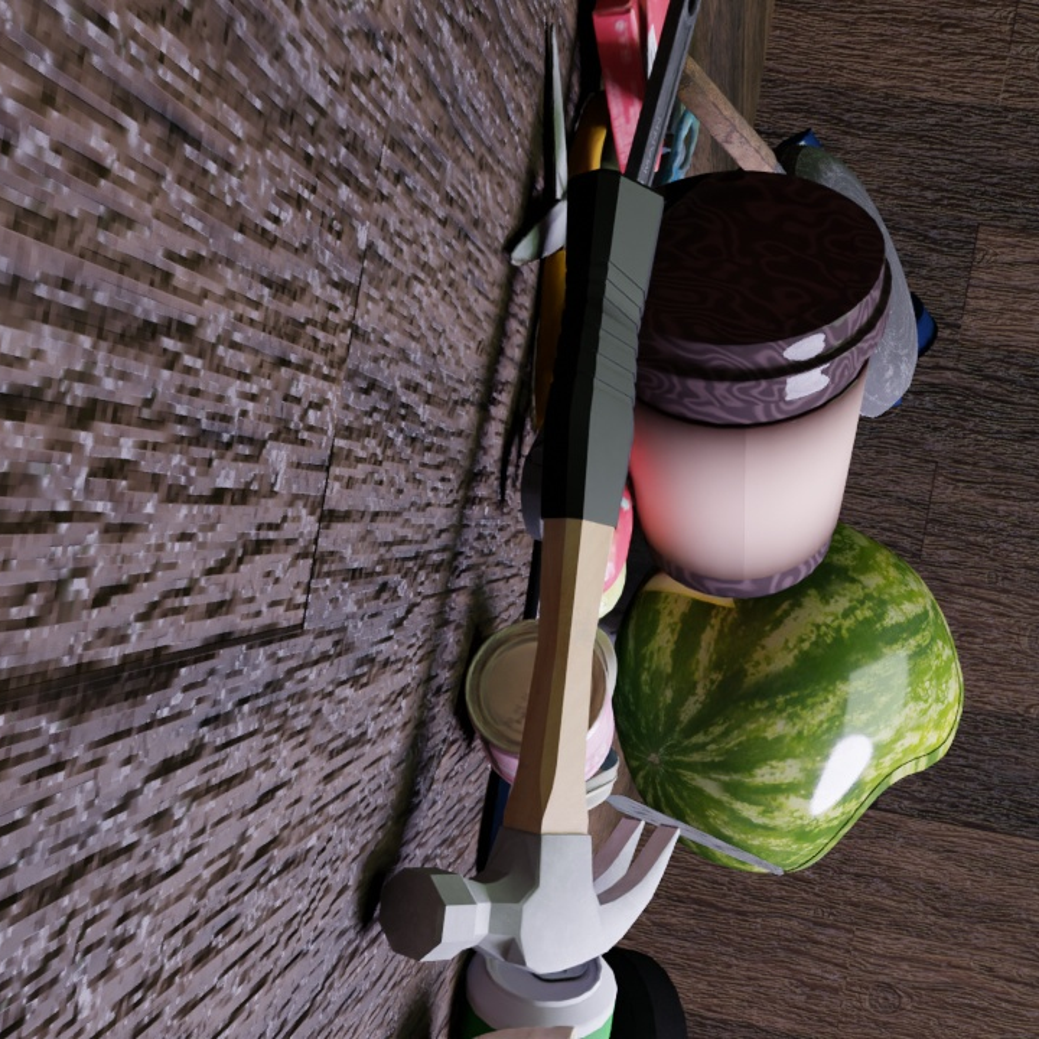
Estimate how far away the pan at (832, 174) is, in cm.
88.1
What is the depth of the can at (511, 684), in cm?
63.1
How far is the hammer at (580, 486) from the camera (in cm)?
55.3
